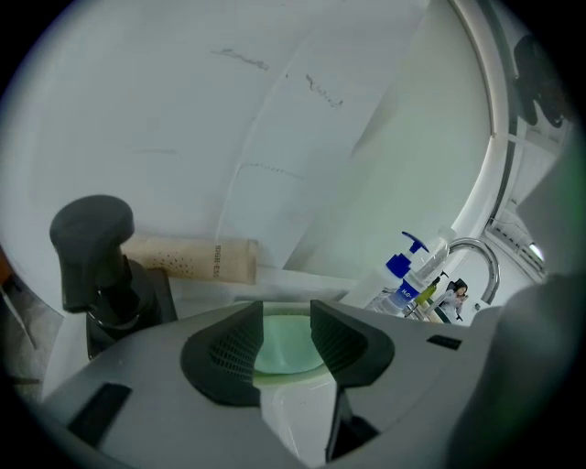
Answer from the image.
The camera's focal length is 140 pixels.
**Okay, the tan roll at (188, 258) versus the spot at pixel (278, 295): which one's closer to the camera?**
the tan roll at (188, 258)

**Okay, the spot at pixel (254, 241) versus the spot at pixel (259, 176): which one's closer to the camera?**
the spot at pixel (259, 176)

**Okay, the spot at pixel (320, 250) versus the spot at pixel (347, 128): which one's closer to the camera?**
the spot at pixel (347, 128)

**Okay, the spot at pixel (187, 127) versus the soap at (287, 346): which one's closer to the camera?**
the spot at pixel (187, 127)

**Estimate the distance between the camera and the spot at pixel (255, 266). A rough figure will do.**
142 mm

